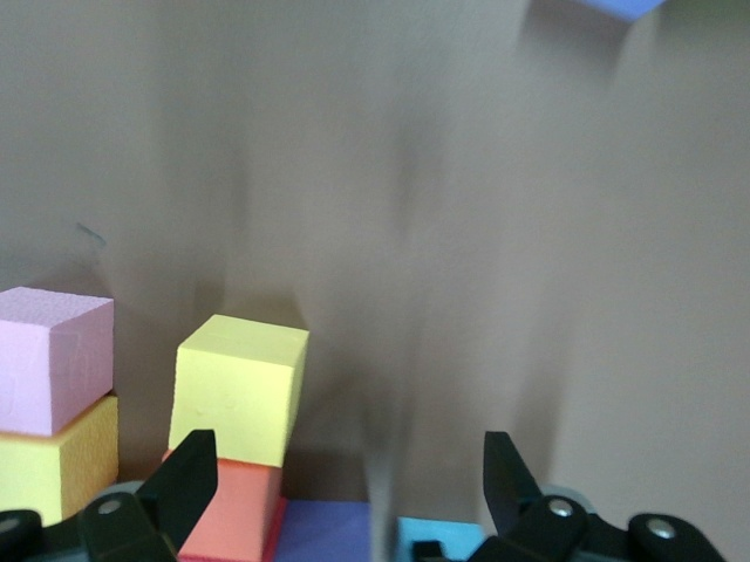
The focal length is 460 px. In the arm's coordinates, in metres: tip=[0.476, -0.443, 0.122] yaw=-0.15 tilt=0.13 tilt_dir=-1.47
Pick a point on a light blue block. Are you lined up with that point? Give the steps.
Light blue block: at (462, 539)
Where the gripper would land: (356, 338)
Gap right in the image ≈ 0.073 m
Gap up in the image ≈ -0.153 m
Image right, in the arm's axes = (cos(yaw), sin(yaw)) = (cos(-0.15), sin(-0.15)) = (0.989, -0.149)
Image up, in the arm's axes = (-sin(yaw), cos(yaw)) = (0.149, 0.989)
Move = gap right · image right + gap up · image up = 0.073 · (0.989, -0.149) + (-0.153) · (0.149, 0.989) = (0.049, -0.162) m
New position = tip + move = (0.476, -0.443) + (0.049, -0.162) = (0.525, -0.605) m
Distance to move = √(0.049² + (-0.162)²) = 0.169 m
Lined up (within 0.02 m)? 0.169 ≥ 0.02, so no
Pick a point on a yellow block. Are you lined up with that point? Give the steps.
Yellow block: at (238, 381)
Where the gripper would land: (356, 338)
Gap right in the image ≈ -0.057 m
Gap up in the image ≈ 0.003 m
Image right, in the arm's axes = (cos(yaw), sin(yaw)) = (cos(-0.15), sin(-0.15)) = (0.989, -0.149)
Image up, in the arm's axes = (-sin(yaw), cos(yaw)) = (0.149, 0.989)
Move = gap right · image right + gap up · image up = -0.057 · (0.989, -0.149) + 0.003 · (0.149, 0.989) = (-0.056, 0.011) m
New position = tip + move = (0.476, -0.443) + (-0.056, 0.011) = (0.420, -0.432) m
Distance to move = √((-0.056)² + 0.011²) = 0.057 m
Lined up (within 0.02 m)? 0.057 ≥ 0.02, so no
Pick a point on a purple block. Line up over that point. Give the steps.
Purple block: at (55, 334)
Where the gripper would land: (356, 338)
Gap right in the image ≈ -0.156 m
Gap up in the image ≈ 0.024 m
Image right, in the arm's axes = (cos(yaw), sin(yaw)) = (cos(-0.15), sin(-0.15)) = (0.989, -0.149)
Image up, in the arm's axes = (-sin(yaw), cos(yaw)) = (0.149, 0.989)
Move = gap right · image right + gap up · image up = -0.156 · (0.989, -0.149) + 0.024 · (0.149, 0.989) = (-0.151, 0.047) m
New position = tip + move = (0.476, -0.443) + (-0.151, 0.047) = (0.325, -0.396) m
Distance to move = √((-0.151)² + 0.047²) = 0.158 m
Lined up already (within 0.02 m)? 0.158 ≥ 0.02, so no
